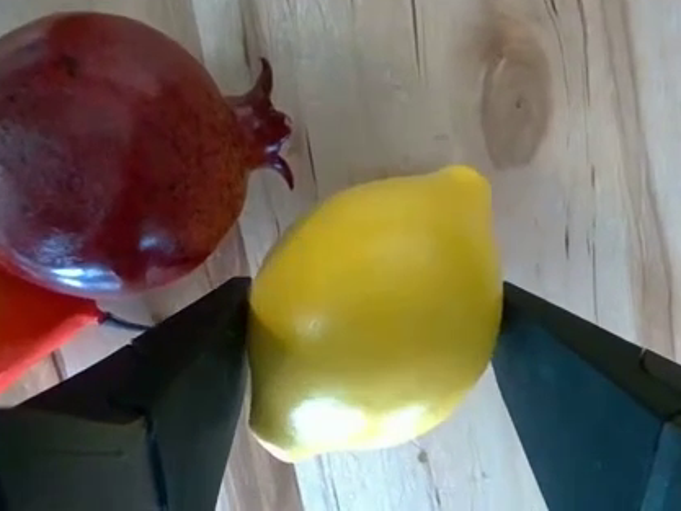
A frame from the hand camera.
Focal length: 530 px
Moving the pomegranate away from the photo's centre by pushing: which side is the pusher on, left or right? Return JSON.
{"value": "right"}
In the camera's image, would moving the pomegranate straight to the left head it toward the yellow lemon? Return JSON.
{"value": "no"}
